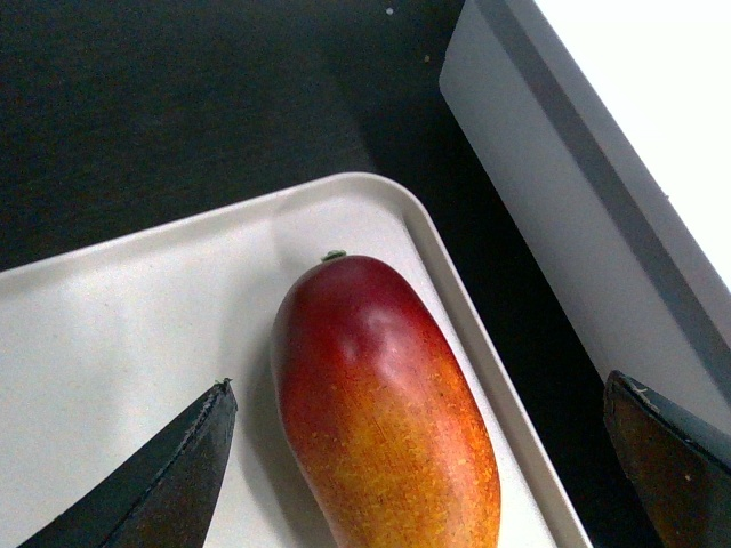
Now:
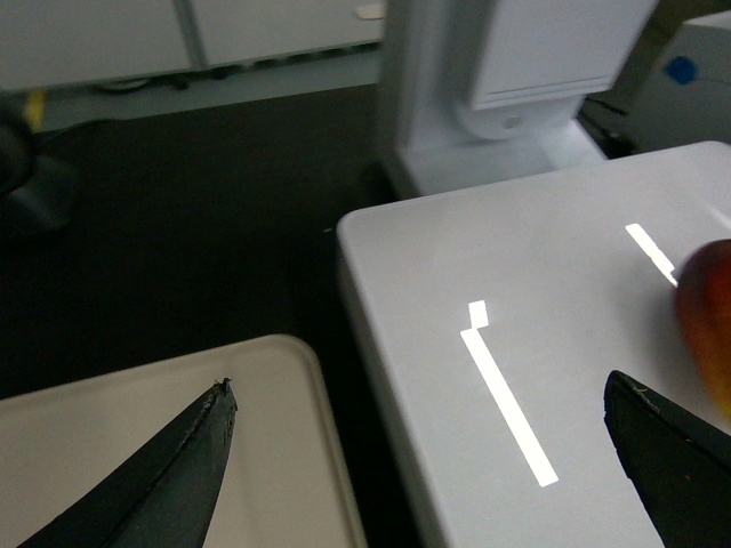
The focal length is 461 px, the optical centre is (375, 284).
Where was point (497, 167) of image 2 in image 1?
out of view
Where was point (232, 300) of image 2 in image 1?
[256, 121]
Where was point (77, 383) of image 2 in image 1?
out of view
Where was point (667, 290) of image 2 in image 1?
out of view
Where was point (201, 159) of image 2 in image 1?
out of view
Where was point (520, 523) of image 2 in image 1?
out of view
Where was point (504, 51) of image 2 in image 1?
out of view
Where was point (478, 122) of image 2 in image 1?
out of view
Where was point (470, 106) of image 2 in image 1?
out of view
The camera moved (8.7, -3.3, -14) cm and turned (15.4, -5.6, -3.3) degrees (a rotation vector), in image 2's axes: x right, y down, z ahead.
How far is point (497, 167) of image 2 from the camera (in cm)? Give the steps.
In image 1: out of view, so can't triangulate
Depth ≈ 41.1 cm
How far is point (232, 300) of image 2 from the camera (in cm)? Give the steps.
In image 1: (256, 121)
Lens distortion: small
Corrected for the turn = (256, 121) rotated by (-15.4, 5.6, 3.3) degrees = (314, 248)
Parallax in x = 314 - 232 = 82 px
Pixels from centre = 314 - 375 = -61 px
Depth = (focal length * move right - pixels from centre * move ahead) / parallax = (461 * 8.7 - (-61) * (-14)) / 82 = (4010.7 - 854) / 82 = 3156.7 / 82 = 38.5 cm
